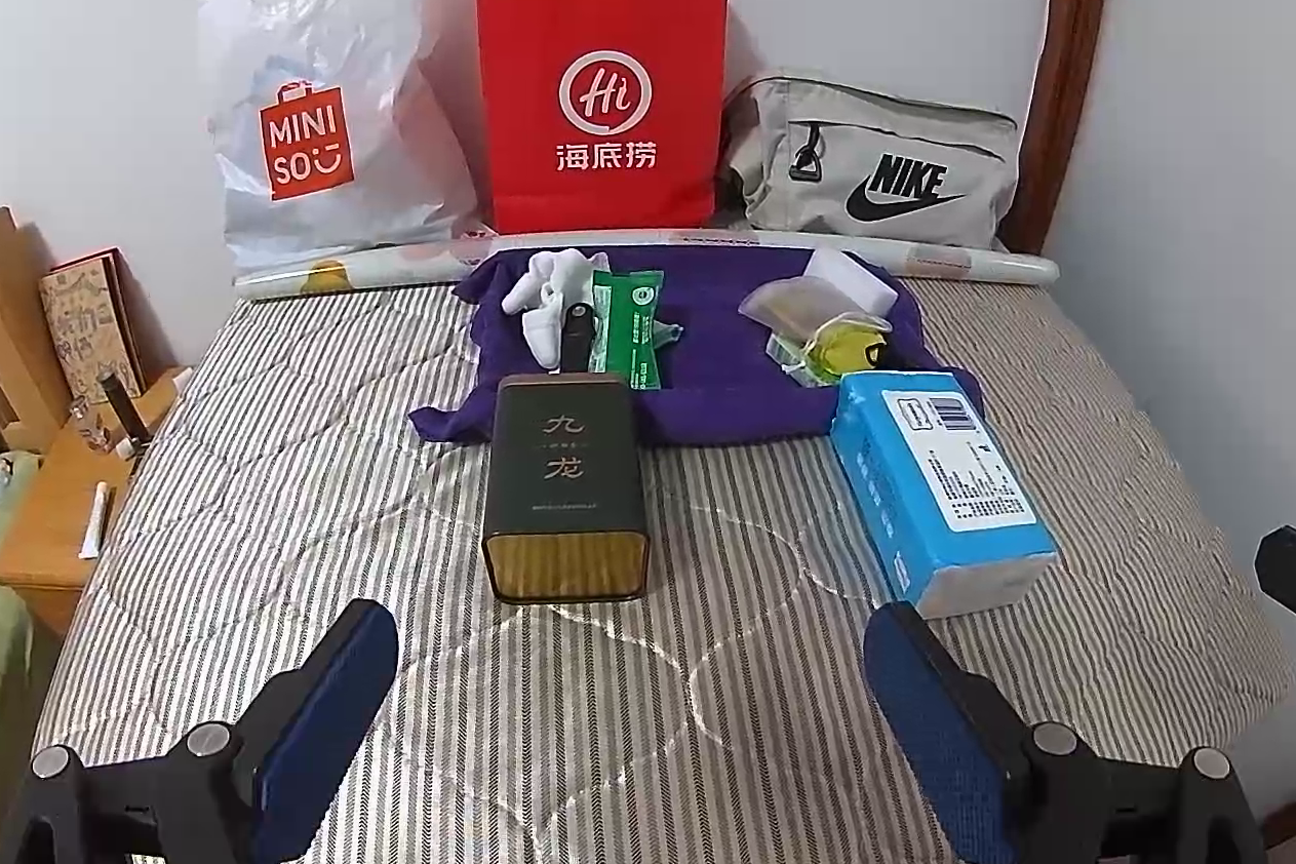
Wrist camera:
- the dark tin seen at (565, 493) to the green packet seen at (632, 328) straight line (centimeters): 18.8
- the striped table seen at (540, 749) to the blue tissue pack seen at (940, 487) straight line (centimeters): 24.9
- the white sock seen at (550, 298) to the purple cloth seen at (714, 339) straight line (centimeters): 13.5
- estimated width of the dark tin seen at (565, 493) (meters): 0.078
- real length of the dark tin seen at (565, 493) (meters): 0.131
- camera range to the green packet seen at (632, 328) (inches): 18.0
